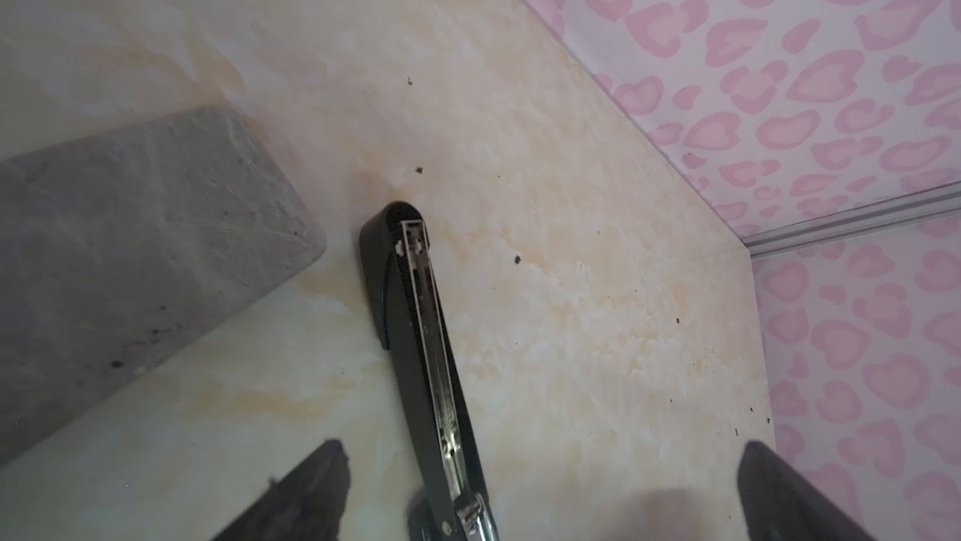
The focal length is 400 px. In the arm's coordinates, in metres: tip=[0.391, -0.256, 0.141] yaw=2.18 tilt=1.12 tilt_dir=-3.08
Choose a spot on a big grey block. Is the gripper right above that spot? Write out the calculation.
Big grey block: pixel (125, 250)
Where the gripper would land: (317, 447)
Error right in the picture ≈ -0.079 m
Error up in the picture ≈ 0.054 m
Picture right, in the arm's axes = (cos(yaw), sin(yaw)) = (cos(2.18), sin(2.18)) = (-0.572, 0.820)
Picture up, in the arm's axes = (-sin(yaw), cos(yaw)) = (-0.820, -0.572)
Move = error right × picture right + error up × picture up = -0.079 × (-0.572, 0.820) + 0.054 × (-0.820, -0.572) = (0.001, -0.096) m
Target = tip + move = (0.391, -0.256) + (0.001, -0.096) = (0.392, -0.352) m
Length of the move = √(0.001² + (-0.096)²) = 0.096 m
Lined up (within 0.02 m)? 0.096 ≥ 0.02, so no
